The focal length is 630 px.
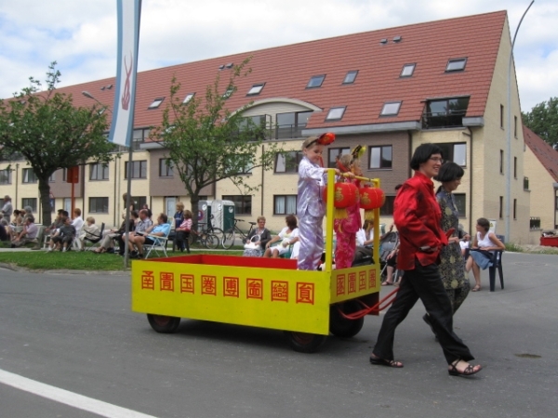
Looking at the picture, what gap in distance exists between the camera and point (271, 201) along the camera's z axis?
39.4m

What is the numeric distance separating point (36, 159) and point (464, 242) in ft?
48.7

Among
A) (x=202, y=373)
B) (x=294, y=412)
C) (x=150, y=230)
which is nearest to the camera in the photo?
(x=294, y=412)

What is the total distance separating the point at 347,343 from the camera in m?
6.98

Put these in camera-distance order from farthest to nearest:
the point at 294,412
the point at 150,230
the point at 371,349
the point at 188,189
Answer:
the point at 188,189
the point at 150,230
the point at 371,349
the point at 294,412

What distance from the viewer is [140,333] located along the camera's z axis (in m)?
7.27

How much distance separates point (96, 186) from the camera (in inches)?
1903

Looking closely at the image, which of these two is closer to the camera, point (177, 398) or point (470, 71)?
point (177, 398)

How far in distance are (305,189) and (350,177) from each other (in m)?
0.48

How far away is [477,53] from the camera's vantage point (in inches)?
1362

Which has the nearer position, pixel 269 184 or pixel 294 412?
pixel 294 412

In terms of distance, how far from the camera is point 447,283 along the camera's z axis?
6148mm

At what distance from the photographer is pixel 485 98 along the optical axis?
32.1 m

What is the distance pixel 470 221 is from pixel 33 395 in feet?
99.1

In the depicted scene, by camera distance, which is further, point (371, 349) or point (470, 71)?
point (470, 71)

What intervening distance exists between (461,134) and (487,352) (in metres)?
27.9

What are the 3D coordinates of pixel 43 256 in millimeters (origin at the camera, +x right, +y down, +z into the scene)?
(-6040, 1227, 16219)

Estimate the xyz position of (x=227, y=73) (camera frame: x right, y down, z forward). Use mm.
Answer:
(-3653, -9578, 44812)

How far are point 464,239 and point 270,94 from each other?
30255 millimetres

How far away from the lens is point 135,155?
45406mm

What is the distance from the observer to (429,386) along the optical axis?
5.20 metres

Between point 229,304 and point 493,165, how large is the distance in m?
30.5

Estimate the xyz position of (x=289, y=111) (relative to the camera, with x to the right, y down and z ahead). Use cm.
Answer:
(65, -588, 3831)
